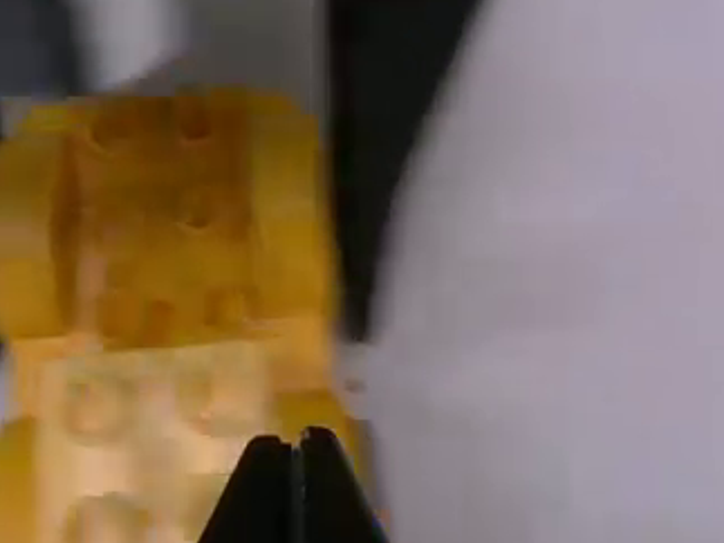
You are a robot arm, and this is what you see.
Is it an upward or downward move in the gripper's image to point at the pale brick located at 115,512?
down

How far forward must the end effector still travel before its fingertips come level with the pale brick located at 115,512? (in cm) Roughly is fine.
2

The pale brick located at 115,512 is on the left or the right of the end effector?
left

